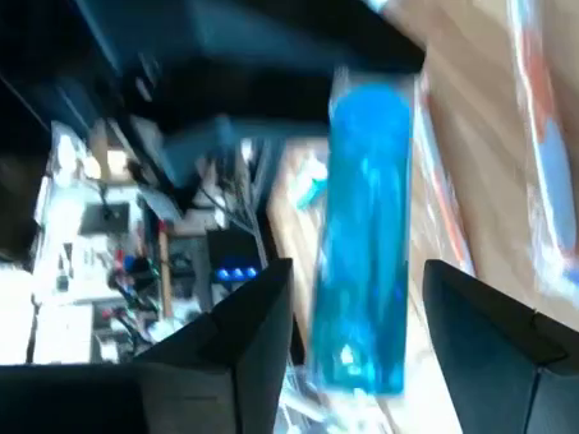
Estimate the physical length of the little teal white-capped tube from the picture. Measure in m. I'd guess 0.073 metres.
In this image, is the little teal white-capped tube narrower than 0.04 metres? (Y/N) Y.
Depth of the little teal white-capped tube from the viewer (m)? 0.084 metres, roughly.
